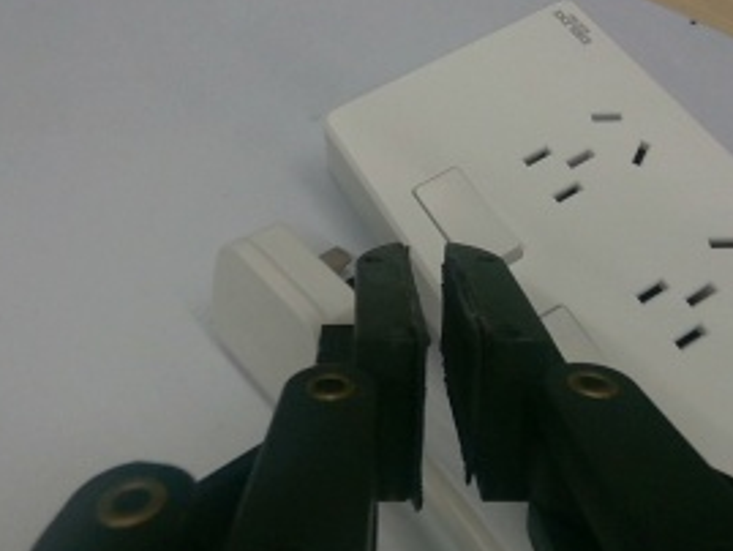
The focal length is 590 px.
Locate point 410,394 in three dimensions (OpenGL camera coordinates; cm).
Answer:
(0.6, -1.5, -7.7)

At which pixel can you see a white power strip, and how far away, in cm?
(668, 205), 14.4 cm

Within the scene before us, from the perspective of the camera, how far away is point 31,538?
14.5 cm

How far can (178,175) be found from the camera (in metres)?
0.187

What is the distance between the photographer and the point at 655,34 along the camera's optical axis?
0.197m

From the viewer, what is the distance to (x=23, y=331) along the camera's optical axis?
0.168 m

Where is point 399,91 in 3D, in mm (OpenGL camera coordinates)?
(9, 51, -164)

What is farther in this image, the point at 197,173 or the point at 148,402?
the point at 197,173

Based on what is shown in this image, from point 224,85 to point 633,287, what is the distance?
0.145m

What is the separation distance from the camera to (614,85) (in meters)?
0.160

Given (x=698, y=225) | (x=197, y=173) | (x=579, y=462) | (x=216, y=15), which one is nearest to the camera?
(x=579, y=462)

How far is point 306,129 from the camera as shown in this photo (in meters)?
0.191

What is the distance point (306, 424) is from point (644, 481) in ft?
0.112

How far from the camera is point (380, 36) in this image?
0.676 ft

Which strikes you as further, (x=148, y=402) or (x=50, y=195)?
(x=50, y=195)

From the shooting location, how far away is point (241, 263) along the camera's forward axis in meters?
0.135

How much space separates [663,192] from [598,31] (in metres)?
0.055

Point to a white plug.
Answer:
[265, 295]

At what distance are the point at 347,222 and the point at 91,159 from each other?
88mm
